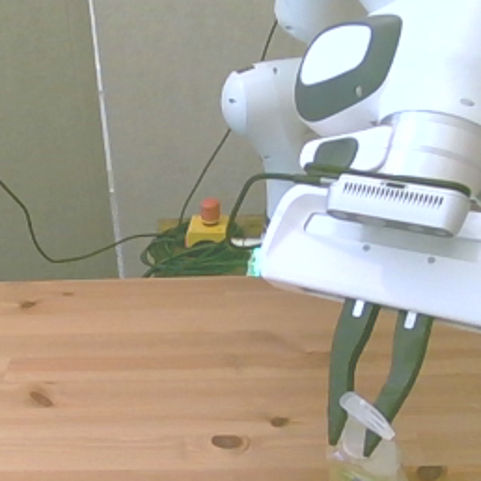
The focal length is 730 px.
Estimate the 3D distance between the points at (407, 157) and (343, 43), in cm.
11.6
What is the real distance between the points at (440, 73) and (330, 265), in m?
0.143
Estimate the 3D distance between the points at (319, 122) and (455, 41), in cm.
11.8
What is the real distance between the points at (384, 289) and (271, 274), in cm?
8.5
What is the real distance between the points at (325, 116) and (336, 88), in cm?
2.7
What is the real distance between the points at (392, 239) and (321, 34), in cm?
18.0
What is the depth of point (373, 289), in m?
0.495
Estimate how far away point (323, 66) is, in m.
0.546
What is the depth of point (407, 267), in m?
0.487
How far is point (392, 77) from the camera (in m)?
0.508
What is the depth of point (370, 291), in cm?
49.6
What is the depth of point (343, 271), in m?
0.506
